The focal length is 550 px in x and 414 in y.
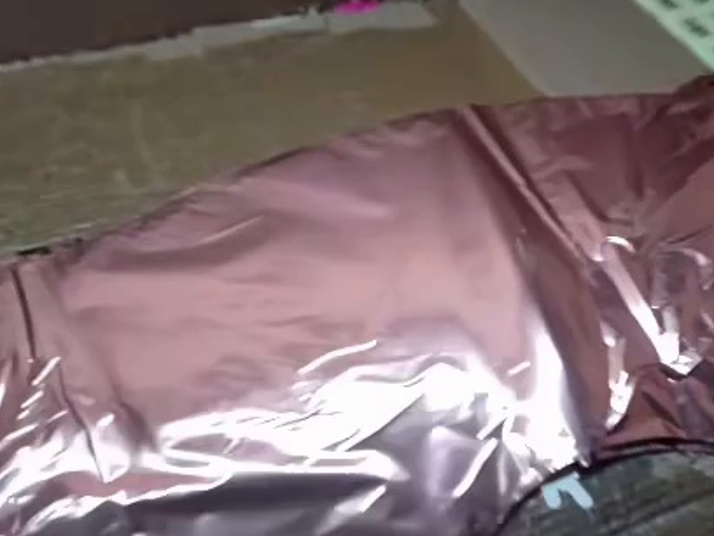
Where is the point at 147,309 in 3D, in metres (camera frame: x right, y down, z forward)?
(-0.094, 0.030, 0.316)

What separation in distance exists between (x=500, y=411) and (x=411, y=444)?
43 mm

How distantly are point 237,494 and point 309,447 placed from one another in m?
0.036

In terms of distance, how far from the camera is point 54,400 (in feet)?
0.965

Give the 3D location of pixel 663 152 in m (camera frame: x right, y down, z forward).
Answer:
(0.178, -0.096, 0.322)

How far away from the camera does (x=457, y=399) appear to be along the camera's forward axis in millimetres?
241

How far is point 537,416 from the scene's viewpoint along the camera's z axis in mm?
225

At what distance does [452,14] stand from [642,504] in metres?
0.442

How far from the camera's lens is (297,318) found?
29.1 centimetres

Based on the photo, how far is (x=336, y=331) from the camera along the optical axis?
0.281m

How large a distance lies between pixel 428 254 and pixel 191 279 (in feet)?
0.379

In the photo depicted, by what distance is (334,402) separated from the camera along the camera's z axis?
0.844 ft

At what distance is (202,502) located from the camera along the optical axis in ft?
0.792

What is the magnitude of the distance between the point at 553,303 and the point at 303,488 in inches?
6.17

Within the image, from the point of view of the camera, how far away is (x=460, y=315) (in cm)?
26.8

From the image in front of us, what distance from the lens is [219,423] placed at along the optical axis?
266 millimetres

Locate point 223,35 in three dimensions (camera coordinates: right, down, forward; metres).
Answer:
(-0.071, -0.188, 0.465)
